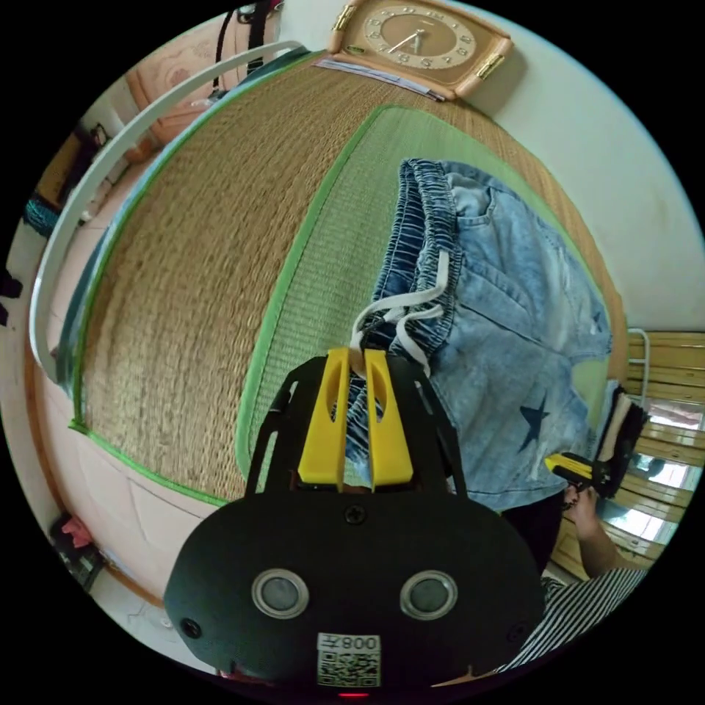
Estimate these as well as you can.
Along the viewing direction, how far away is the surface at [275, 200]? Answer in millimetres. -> 192 mm from the camera.
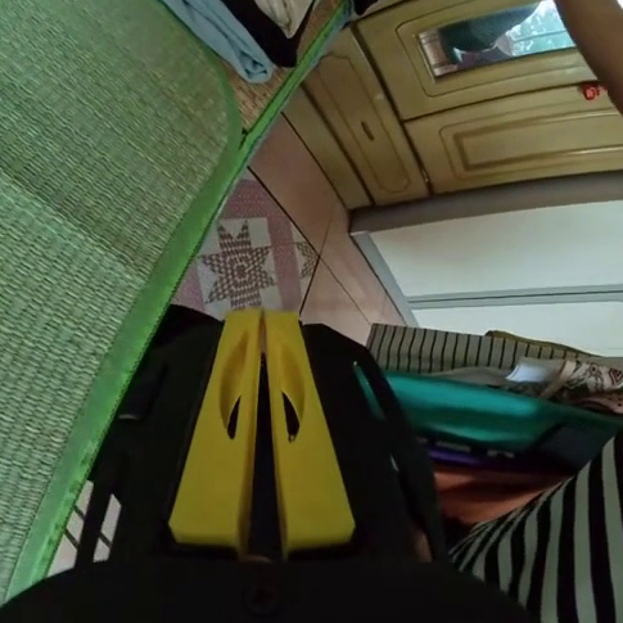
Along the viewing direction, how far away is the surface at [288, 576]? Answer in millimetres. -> 48 mm from the camera.
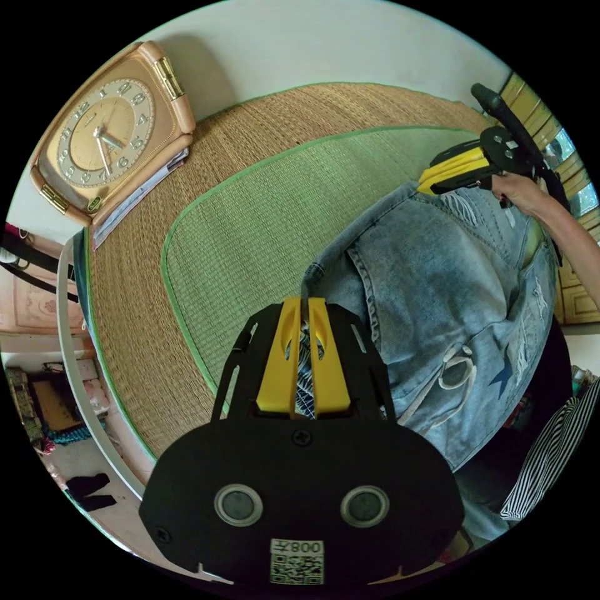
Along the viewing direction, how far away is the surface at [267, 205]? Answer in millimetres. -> 279 mm from the camera.
